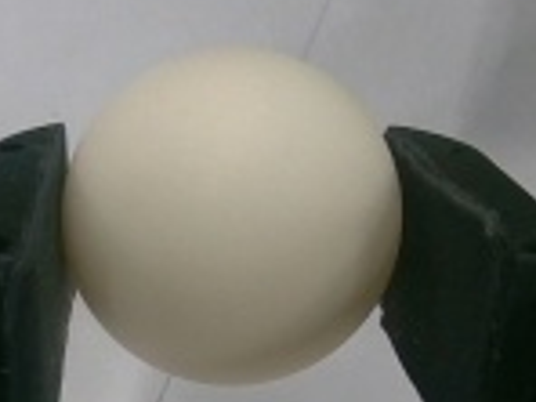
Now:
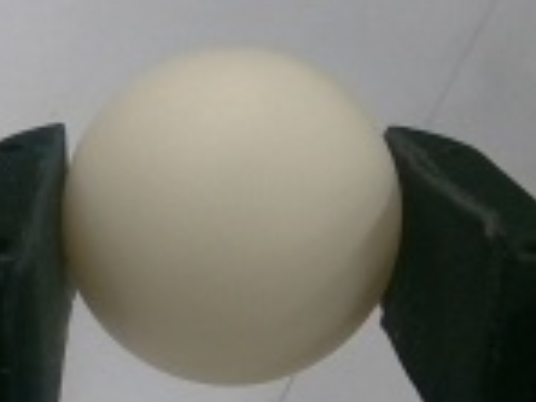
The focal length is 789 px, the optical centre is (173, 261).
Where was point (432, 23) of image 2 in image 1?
out of view
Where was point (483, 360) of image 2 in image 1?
on the gripper
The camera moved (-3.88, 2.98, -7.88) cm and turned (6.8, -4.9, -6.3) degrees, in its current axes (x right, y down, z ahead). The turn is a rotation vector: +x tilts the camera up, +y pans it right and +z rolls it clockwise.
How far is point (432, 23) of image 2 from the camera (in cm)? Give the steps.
In image 1: out of view, so can't triangulate
Estimated depth ≈ 35.7 cm
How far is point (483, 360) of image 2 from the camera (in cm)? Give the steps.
In image 1: it moves with the camera, so can't triangulate
Estimated depth ≈ 8.0 cm
